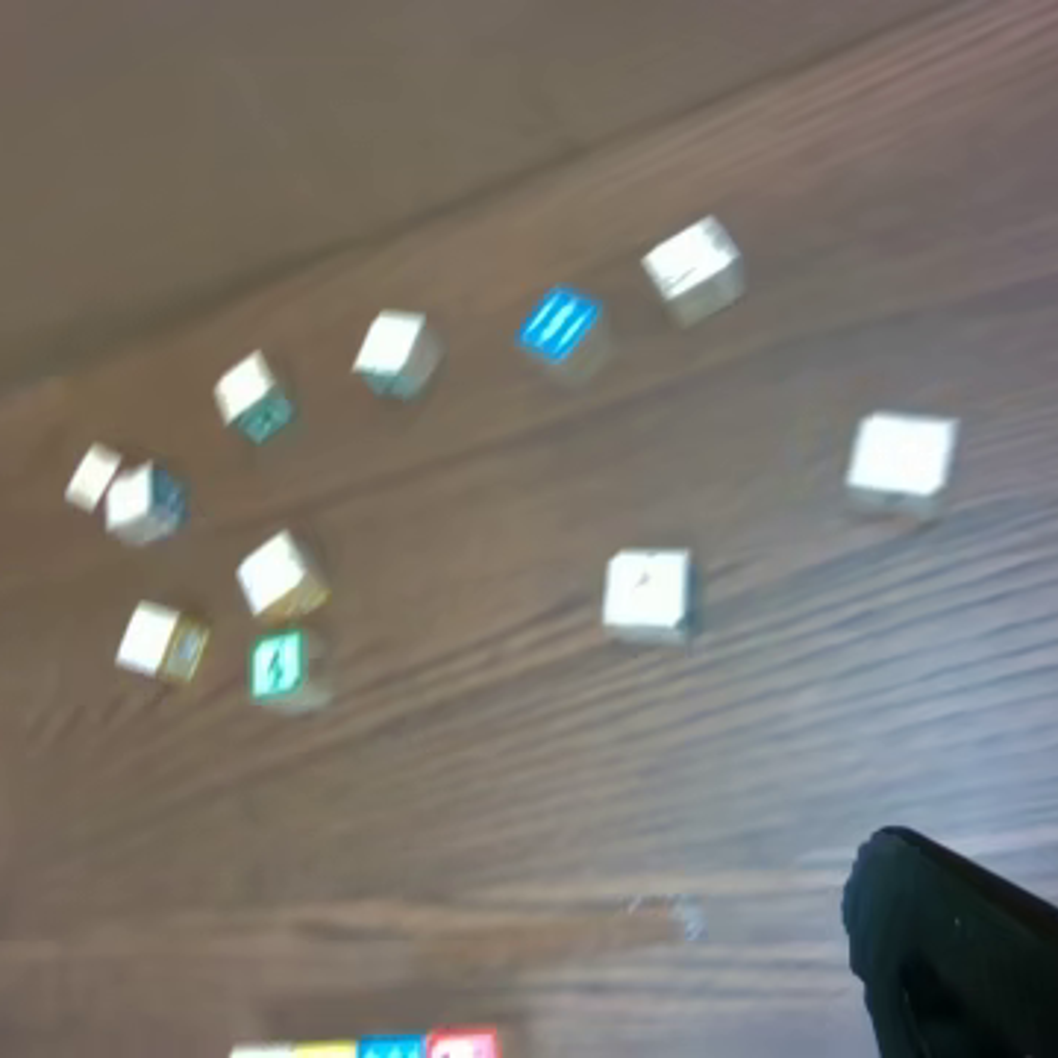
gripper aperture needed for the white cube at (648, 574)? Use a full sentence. From the image, the width of the white cube at (648, 574) is estimated at 3 centimeters.
